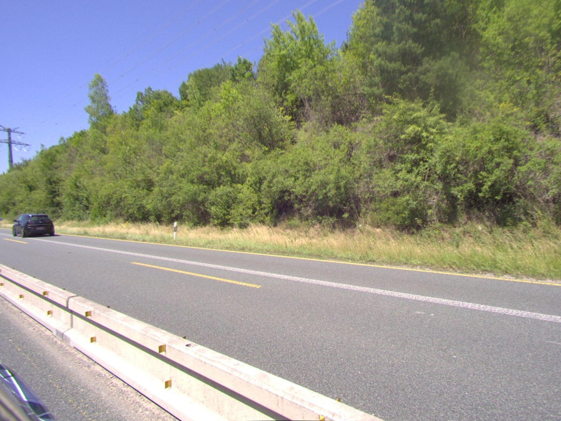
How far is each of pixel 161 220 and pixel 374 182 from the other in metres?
16.1

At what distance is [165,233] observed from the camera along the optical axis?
19.8 metres

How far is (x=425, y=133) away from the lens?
12.9m

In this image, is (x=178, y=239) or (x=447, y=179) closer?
(x=447, y=179)

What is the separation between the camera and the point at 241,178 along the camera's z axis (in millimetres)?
19631

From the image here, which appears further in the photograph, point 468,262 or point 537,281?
point 468,262

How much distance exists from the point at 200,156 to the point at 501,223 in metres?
16.3

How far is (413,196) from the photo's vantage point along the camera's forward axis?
12905mm

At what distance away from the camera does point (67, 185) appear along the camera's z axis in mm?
41911

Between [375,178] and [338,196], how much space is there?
1587 mm

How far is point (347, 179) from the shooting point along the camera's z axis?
1433cm

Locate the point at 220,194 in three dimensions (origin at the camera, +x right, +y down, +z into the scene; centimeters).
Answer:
(-334, -88, 1951)

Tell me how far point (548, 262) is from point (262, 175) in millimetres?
12775

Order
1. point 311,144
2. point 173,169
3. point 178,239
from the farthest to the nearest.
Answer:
point 173,169 > point 311,144 > point 178,239

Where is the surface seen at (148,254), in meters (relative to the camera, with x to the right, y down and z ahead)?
(-4.88, 1.59, 13.14)

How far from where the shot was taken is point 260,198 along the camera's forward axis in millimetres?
18250

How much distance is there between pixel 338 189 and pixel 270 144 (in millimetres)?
8940

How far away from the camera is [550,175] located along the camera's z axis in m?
11.4

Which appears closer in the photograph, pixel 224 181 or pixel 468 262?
pixel 468 262

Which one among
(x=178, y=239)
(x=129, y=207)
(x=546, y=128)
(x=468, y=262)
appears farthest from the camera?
(x=129, y=207)

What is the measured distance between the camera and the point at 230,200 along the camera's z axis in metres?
19.5

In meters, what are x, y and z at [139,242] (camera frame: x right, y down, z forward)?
(-7.34, 1.64, 18.46)

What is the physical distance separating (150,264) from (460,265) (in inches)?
336
